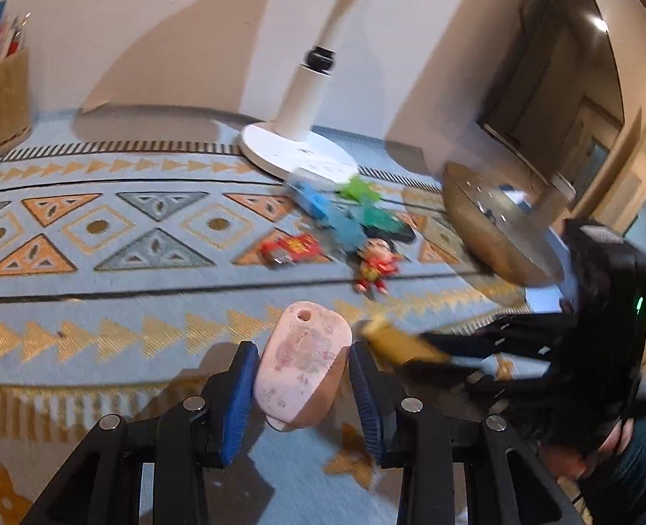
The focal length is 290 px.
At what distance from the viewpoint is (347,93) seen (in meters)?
0.407

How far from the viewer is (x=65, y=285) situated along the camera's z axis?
127 mm

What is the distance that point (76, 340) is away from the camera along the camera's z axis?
0.367 ft

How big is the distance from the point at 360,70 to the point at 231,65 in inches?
7.74

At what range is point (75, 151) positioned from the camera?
0.208 m

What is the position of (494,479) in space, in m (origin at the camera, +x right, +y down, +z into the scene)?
(0.042, 0.050, 0.045)

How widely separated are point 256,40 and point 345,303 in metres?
0.353

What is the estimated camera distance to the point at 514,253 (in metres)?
0.292

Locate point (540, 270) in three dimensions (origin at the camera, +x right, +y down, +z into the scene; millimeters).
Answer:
(274, 7, 289)

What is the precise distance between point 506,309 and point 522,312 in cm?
5.3

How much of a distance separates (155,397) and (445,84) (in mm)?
609

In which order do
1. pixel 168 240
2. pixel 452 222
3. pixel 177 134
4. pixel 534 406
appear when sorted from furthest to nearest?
pixel 452 222 → pixel 177 134 → pixel 168 240 → pixel 534 406

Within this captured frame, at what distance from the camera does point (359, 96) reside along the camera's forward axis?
0.418 metres

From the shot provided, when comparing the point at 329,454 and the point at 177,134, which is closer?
the point at 329,454

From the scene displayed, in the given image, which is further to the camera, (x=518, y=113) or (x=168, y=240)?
(x=518, y=113)

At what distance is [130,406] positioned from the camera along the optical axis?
10.7 centimetres

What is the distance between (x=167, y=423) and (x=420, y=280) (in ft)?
0.857

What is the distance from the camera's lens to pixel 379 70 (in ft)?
1.273

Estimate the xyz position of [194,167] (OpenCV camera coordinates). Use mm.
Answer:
(-128, -99, 263)

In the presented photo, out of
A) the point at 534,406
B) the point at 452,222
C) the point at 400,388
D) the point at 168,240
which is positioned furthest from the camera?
the point at 452,222

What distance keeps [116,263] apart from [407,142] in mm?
537

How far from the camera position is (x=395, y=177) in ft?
1.505

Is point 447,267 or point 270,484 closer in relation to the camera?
point 270,484
